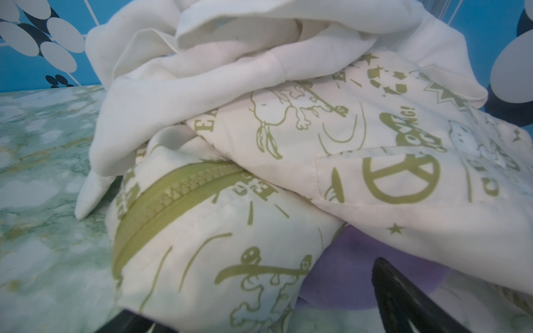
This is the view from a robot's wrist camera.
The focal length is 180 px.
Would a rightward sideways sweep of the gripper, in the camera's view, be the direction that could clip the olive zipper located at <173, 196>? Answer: no
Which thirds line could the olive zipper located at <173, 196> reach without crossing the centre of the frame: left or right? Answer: left
